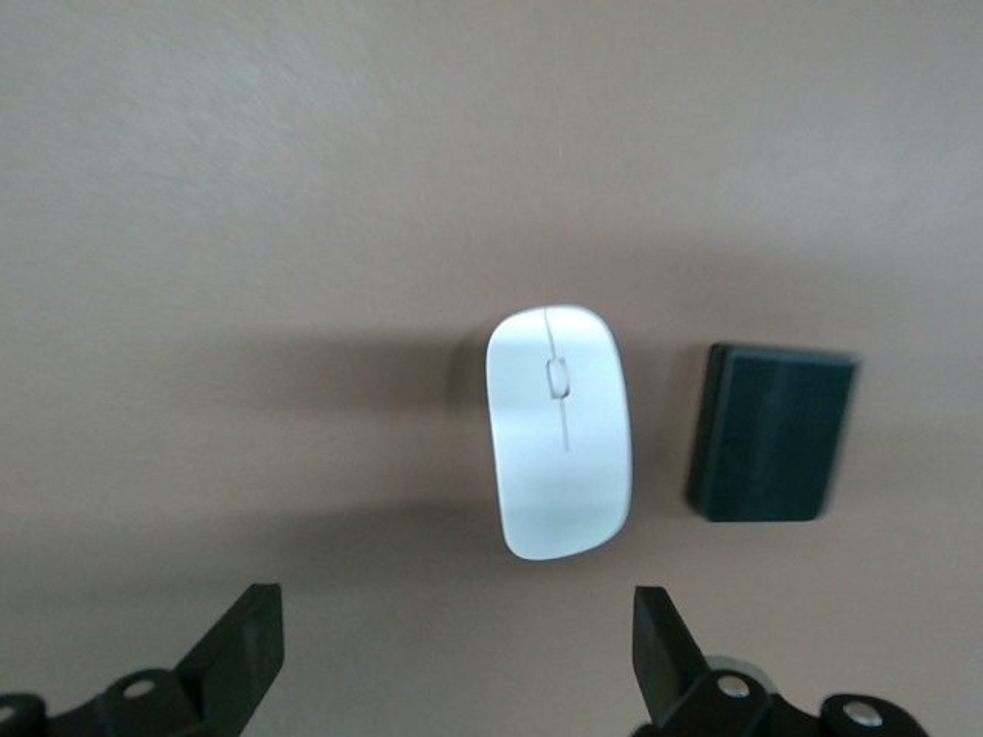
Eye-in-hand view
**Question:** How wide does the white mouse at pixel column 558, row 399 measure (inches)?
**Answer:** About 2.3 in.

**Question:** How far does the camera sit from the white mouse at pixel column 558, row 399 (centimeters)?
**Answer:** About 24.0 cm.

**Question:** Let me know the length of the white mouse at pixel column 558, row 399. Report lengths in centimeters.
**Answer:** About 10.8 cm.

